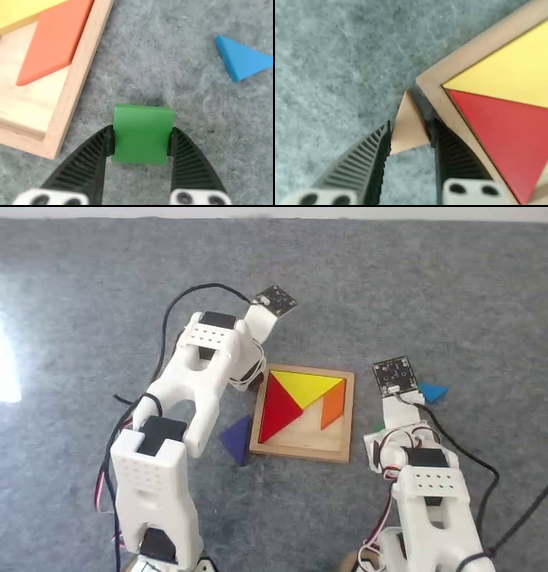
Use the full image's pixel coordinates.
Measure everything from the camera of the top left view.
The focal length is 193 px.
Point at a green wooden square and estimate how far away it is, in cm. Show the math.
Pixel: (143, 136)
Opposite edges: (140, 162), (144, 106)
Size in pixels = √((144 − 140)² + (162 − 106)²) = 56 px
Actual size ≈ 3.7 cm
Depth = focal length × actual size ÷ size in pixels = 193 × 3.7 ÷ 56 = 12.8 cm
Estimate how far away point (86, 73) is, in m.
0.134
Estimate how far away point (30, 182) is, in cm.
13.7
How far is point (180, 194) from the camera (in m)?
0.075
